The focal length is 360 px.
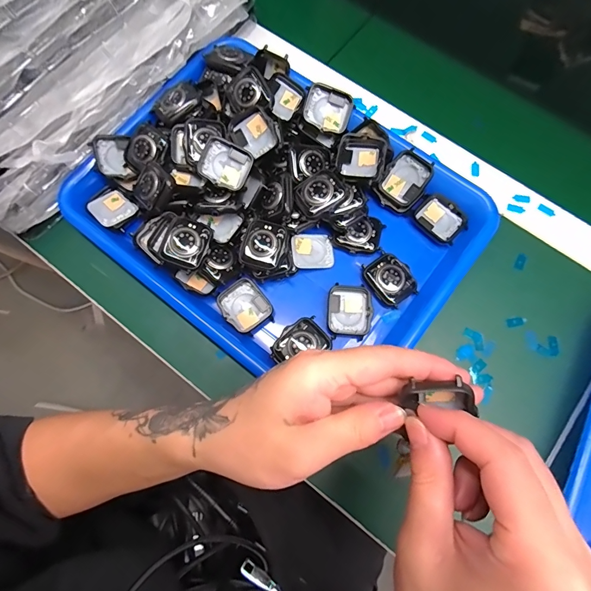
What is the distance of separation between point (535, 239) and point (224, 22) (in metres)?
0.372

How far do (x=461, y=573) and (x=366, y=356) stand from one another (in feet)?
0.318

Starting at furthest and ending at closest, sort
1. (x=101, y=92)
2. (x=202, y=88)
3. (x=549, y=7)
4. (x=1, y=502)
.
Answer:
(x=549, y=7)
(x=202, y=88)
(x=101, y=92)
(x=1, y=502)

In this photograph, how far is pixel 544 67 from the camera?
0.869 m

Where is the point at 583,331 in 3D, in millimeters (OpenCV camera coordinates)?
(256, 32, 320)

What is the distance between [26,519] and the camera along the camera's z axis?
0.265 metres

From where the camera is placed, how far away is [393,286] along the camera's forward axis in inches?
12.43

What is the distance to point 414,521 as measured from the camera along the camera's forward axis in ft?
0.556

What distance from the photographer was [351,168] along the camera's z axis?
0.322 meters

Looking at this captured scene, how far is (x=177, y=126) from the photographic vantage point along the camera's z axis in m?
0.322

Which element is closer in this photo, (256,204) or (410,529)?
(410,529)

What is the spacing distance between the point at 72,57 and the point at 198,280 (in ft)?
0.674

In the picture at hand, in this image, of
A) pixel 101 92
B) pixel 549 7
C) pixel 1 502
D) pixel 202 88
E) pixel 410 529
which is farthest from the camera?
pixel 549 7

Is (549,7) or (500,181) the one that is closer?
(500,181)

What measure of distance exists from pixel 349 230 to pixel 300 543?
0.321 m

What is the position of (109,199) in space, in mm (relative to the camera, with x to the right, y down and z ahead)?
(-175, -91, 338)

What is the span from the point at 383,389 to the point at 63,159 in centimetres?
32.2

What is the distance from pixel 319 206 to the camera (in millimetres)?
305

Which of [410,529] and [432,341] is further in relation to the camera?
[432,341]

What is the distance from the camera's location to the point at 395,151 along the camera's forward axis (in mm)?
330

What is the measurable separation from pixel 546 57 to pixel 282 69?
0.862m

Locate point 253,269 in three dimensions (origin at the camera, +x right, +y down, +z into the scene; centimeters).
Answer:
(-3.6, -2.3, 31.3)

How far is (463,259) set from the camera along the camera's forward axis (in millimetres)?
309
